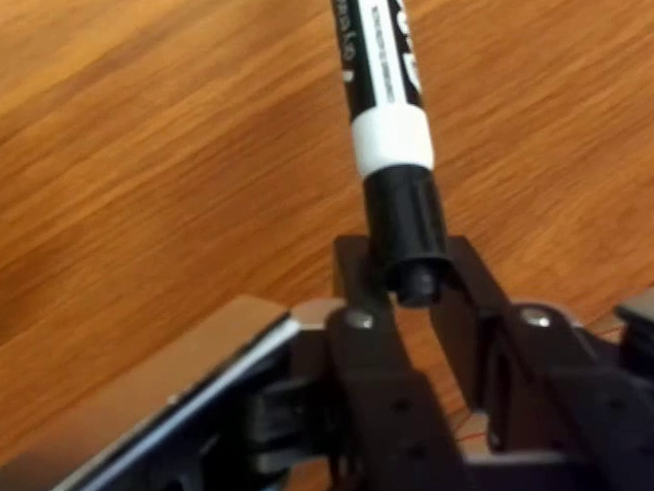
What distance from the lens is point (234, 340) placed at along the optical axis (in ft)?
0.39

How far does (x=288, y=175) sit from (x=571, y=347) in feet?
0.58

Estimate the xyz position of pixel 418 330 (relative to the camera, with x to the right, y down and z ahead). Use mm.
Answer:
(36, 34, 309)

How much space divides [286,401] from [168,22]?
0.18 metres

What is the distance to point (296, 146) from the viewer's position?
0.917 ft

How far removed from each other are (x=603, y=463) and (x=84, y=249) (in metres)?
0.22

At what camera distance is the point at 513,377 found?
0.398 feet

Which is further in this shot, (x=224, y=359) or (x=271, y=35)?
(x=271, y=35)

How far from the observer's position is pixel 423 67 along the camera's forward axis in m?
0.28

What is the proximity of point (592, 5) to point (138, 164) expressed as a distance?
0.18 meters

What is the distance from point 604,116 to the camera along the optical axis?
1.010 feet

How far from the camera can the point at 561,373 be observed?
0.352ft

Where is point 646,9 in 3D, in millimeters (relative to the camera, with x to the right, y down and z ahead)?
(126, -93, 301)

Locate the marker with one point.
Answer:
(376, 34)

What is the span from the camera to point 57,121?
0.26 metres

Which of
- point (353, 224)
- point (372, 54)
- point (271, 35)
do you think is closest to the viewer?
point (372, 54)

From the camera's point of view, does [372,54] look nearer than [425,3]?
Yes

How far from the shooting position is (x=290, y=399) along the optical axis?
119 mm
